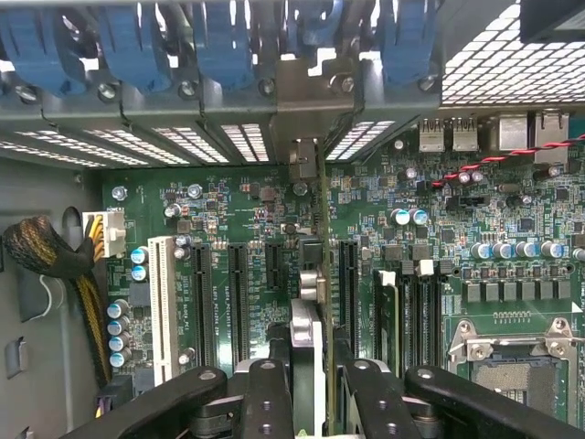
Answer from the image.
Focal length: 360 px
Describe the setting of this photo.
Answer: It is the inside of an open metal computer case.
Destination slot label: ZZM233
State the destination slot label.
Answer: ZZM233
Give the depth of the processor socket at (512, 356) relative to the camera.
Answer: Approx. 20.5 centimeters.
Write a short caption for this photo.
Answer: Robot gripper working inside an open computer
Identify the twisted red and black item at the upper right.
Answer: It is a twisted pair of electrical wires.
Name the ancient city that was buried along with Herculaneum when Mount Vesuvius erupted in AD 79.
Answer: The city was Pompeii.
